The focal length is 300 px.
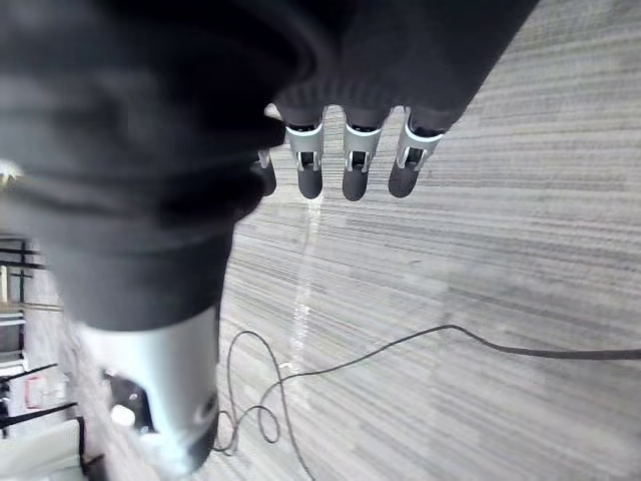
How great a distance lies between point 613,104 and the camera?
0.44m

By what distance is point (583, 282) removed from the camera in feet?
1.56

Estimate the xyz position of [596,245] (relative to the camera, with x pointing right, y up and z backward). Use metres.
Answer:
(0.439, 0.011, -0.463)

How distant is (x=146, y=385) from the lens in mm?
71

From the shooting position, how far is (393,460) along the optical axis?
69.3cm

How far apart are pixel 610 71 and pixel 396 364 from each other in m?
0.63

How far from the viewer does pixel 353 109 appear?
0.307ft

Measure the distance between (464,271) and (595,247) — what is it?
196mm

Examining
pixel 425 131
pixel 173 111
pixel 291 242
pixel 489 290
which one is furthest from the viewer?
pixel 291 242

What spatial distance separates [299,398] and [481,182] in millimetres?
735

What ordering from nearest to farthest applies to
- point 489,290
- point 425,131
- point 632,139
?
point 425,131 → point 632,139 → point 489,290

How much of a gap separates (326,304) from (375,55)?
31.02 inches

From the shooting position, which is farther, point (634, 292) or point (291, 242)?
point (291, 242)

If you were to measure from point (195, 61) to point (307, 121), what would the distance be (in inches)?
2.79

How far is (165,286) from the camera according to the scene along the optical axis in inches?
2.43

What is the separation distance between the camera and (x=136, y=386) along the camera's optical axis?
0.07 m

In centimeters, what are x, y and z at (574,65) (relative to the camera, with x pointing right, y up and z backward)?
(41.0, 29.1, -46.4)

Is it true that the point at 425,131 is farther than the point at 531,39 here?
No

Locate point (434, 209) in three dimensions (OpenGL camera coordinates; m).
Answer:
(0.256, 0.088, -0.632)

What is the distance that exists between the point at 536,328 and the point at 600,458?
0.682ft

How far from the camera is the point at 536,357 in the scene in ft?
1.68

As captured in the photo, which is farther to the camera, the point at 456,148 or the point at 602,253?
the point at 456,148

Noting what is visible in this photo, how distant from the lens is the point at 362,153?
0.14 meters
